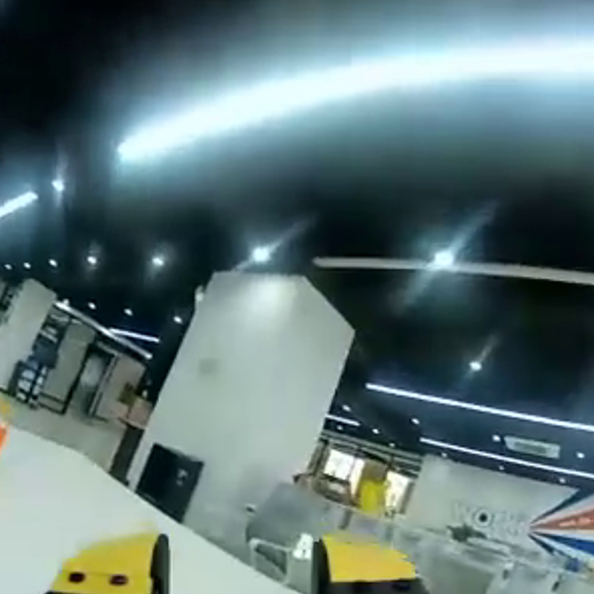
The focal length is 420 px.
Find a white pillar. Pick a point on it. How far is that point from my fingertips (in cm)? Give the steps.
Where the fingertips would meet: at (276, 509), depth ≈ 12.8 cm
White pillar: at (255, 372), depth ≈ 332.5 cm
Forward = object depth - fingertip depth = 332.5 - 12.8 = 319.7 cm
Right of the fingertips ≈ 10.0 cm
Down from the fingertips ≈ 22.5 cm
Total distance = √(forward² + right² + down²) = √(319.7² + 10.0² + 22.5²) = 320.6 cm
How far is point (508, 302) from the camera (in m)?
2.98
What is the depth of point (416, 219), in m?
2.69
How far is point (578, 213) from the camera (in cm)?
191.0
